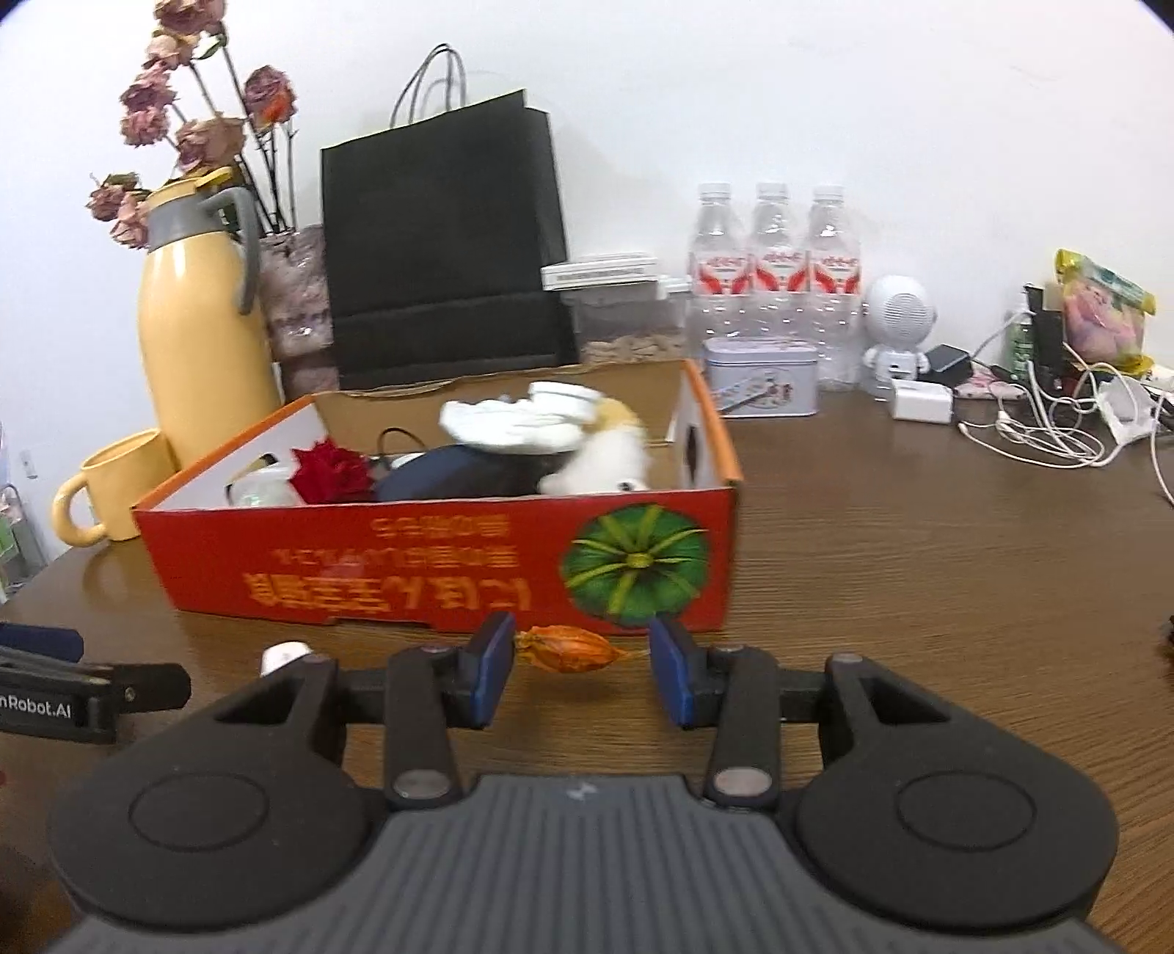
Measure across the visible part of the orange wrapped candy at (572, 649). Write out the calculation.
Real span ≈ 1.5 cm
Edge pixels: (572, 626), (572, 673)
Span in the image = 673 − 626 = 47 px
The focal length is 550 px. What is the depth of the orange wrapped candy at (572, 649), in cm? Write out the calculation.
Depth = focal length × real span ÷ span in the image = 550 × 1.5 ÷ 47 = 17.6 cm
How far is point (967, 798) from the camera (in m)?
0.04
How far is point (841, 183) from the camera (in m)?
0.48
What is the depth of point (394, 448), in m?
0.45
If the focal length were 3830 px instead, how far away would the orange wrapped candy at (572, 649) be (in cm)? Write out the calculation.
Depth = focal length × real span ÷ span in the image = 3830 × 1.5 ÷ 47 = 122.2 cm
